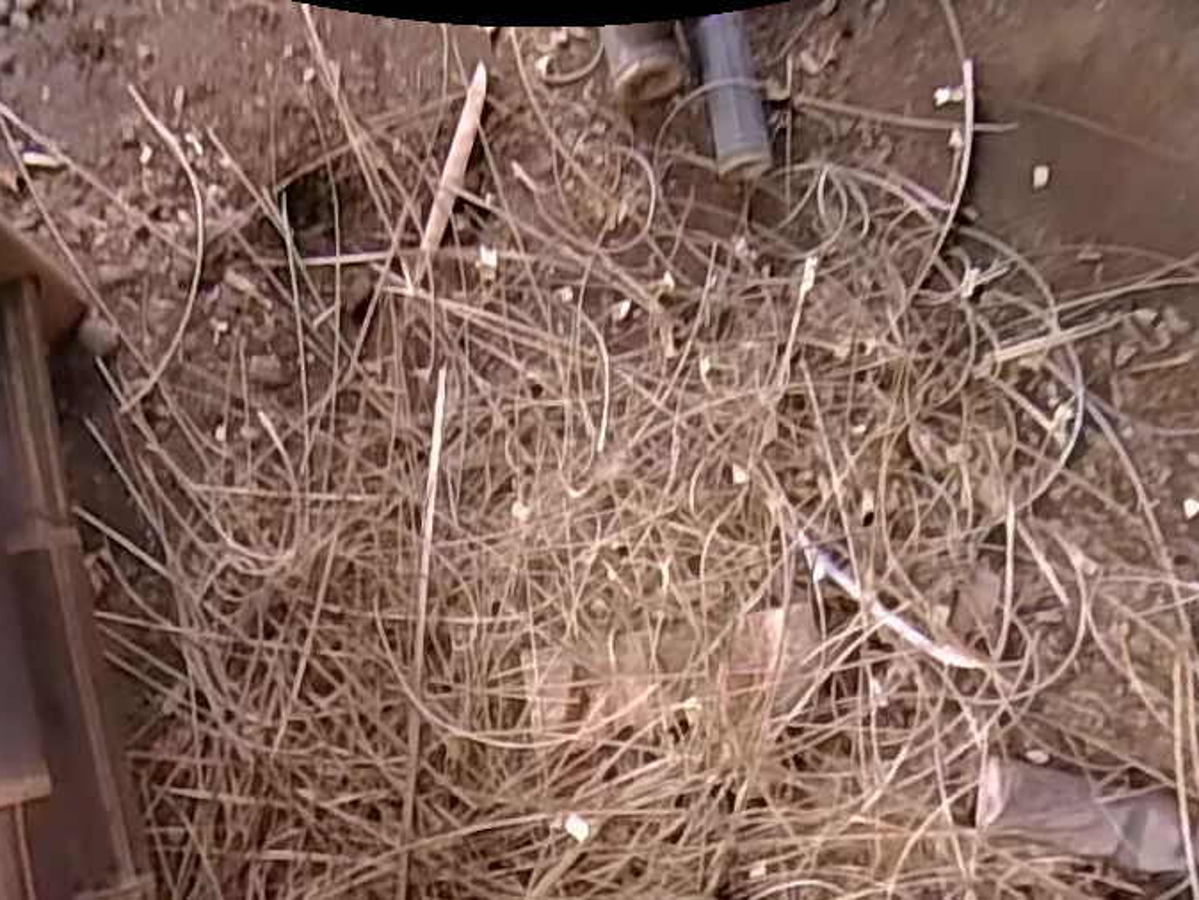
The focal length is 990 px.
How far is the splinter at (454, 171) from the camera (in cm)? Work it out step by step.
Endpoints: (486, 69), (426, 255)
Real size ≈ 21.8 cm
Size in the image = √((486 − 426)² + (255 − 69)²) = 195 px
Depth = focal length × real size ÷ size in the image = 990 × 21.8 ÷ 195 = 110.7 cm
